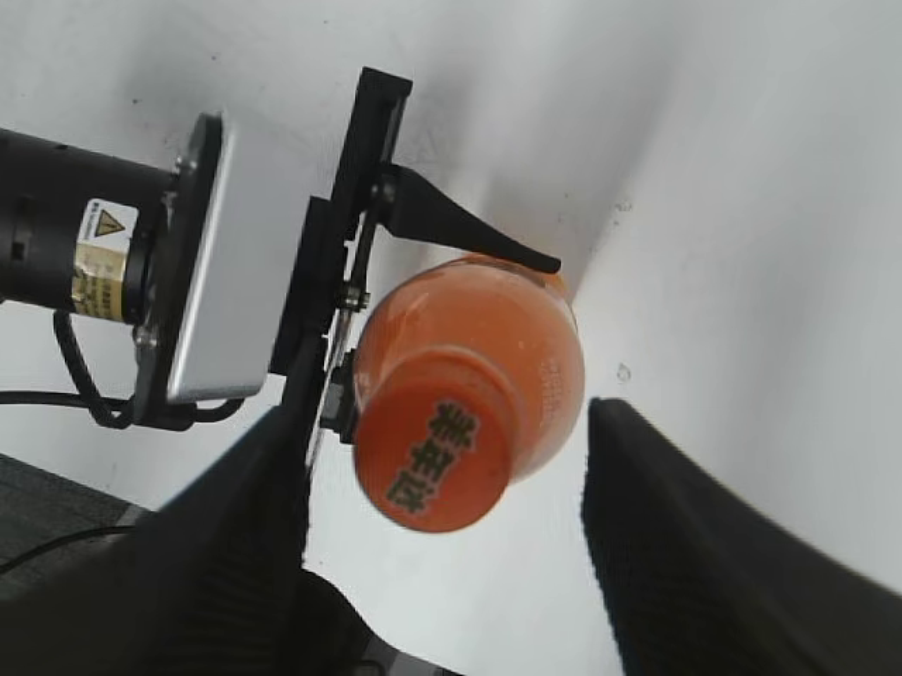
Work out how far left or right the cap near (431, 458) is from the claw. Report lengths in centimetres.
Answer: Left 0.3 cm.
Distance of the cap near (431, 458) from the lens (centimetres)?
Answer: 12.3 cm.
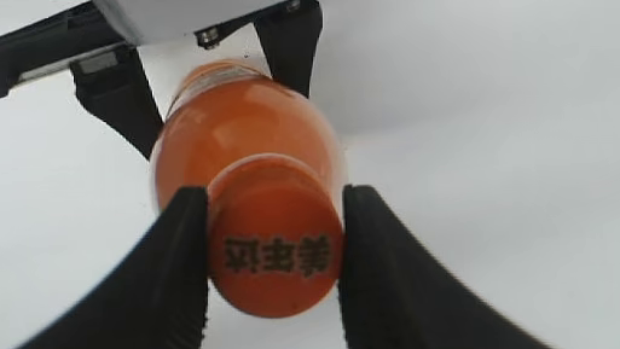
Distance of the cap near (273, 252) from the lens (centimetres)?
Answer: 11.9 cm.
